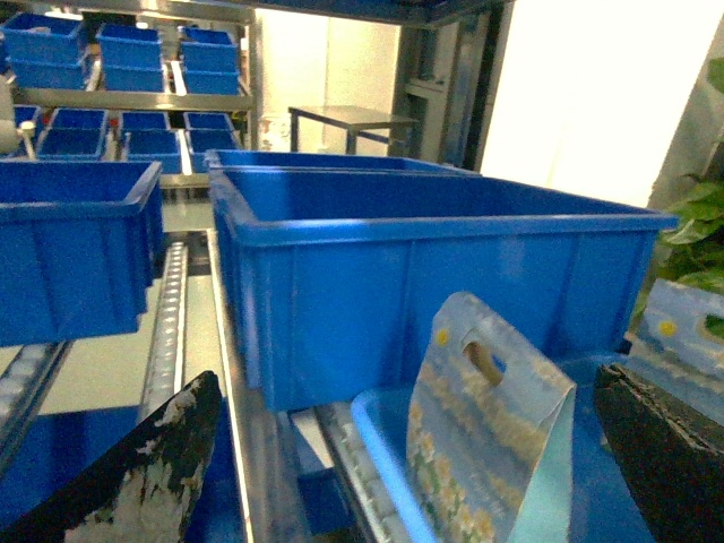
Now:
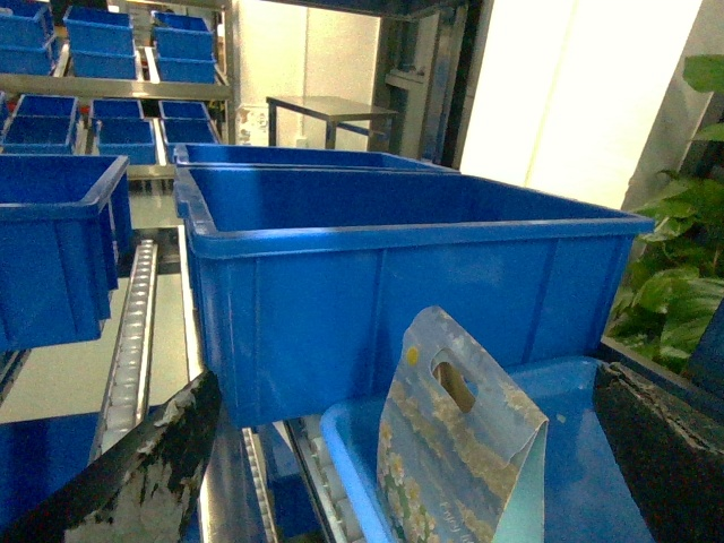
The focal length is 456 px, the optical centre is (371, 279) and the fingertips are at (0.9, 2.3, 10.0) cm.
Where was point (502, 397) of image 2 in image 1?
[530, 369]
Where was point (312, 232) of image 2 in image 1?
[346, 223]
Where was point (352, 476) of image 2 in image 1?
[383, 456]
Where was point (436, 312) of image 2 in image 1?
[464, 296]
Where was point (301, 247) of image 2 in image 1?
[336, 236]
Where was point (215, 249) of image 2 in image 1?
[255, 237]
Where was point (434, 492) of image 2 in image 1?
[464, 465]
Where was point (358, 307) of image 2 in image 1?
[387, 296]
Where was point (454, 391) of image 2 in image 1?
[483, 368]
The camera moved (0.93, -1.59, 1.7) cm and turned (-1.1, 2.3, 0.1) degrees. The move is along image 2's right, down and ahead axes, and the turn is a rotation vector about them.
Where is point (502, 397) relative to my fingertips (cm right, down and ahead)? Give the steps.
Same point in image 1: (530, 369)
Lens distortion: small
Without the rotation = (530, 369) rotated by (1.1, -2.3, -0.1) degrees = (509, 359)
Disparity in y = 359 - 397 = -38 px
Pixels from centre = 359 - 279 = 80 px
Depth = (focal length * move down - pixels from centre * move ahead) / disparity = (456 * (-1.59) - 80 * 1.7) / (-38) = (-725.04 - 136) / (-38) = -861.04 / (-38) = 22.7 cm
Right of the camera = (x - centre x) * depth / focal length = (502 - 371) * 22.7 / 456 = 6.5 cm
Down from the camera = (y - centre y) * depth / focal length = (397 - 279) * 22.7 / 456 = 5.9 cm
Offset = (right, down, depth) - fingertips = (6.5, 5.9, 22.7) - (0.9, 2.3, 10.0) = (5.6, 3.6, 12.7) cm
Between the fingers? no
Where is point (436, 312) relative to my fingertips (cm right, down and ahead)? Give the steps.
Same point in image 1: (464, 296)
Lens distortion: small
Without the rotation = (464, 296) rotated by (1.1, -2.3, -0.1) degrees = (445, 287)
Disparity in y = 287 - 312 = -25 px
Pixels from centre = 287 - 279 = 8 px
Depth = (focal length * move down - pixels from centre * move ahead) / disparity = (456 * (-1.59) - 8 * 1.7) / (-25) = (-725.04 - 13.6) / (-25) = -738.64 / (-25) = 29.5 cm
Right of the camera = (x - centre x) * depth / focal length = (436 - 371) * 29.5 / 456 = 4.2 cm
Down from the camera = (y - centre y) * depth / focal length = (312 - 279) * 29.5 / 456 = 2.1 cm
Offset = (right, down, depth) - fingertips = (4.2, 2.1, 29.5) - (0.9, 2.3, 10.0) = (3.3, -0.2, 19.5) cm
Between the fingers? no
